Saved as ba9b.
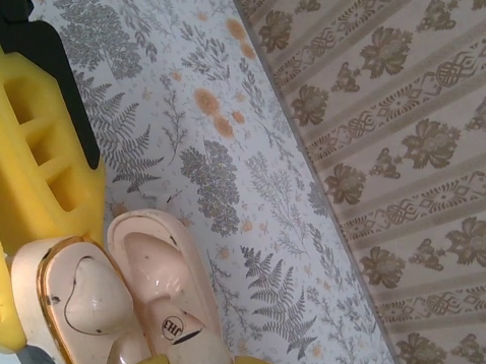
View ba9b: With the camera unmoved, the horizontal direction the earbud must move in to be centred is right.
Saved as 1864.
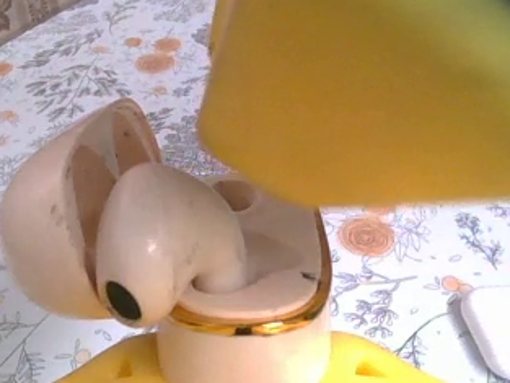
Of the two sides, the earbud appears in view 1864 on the left.
